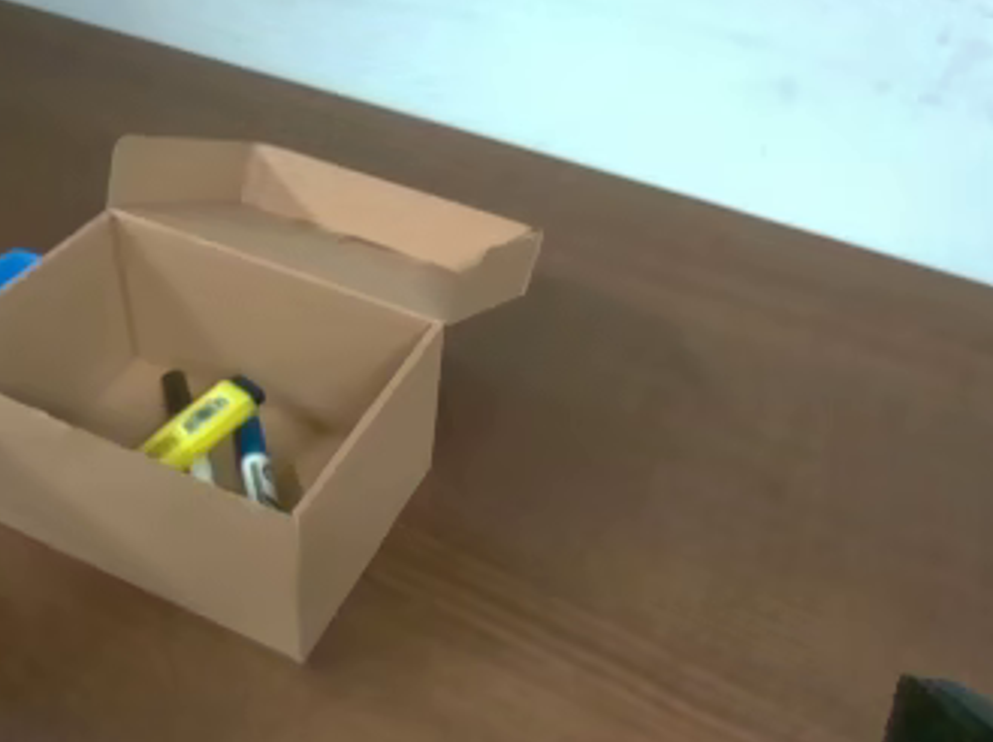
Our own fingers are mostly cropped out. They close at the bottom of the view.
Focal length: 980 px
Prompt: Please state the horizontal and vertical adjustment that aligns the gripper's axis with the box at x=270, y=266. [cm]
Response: left 7.9 and down 8.5

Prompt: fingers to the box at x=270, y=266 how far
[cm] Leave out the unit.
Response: 40.3

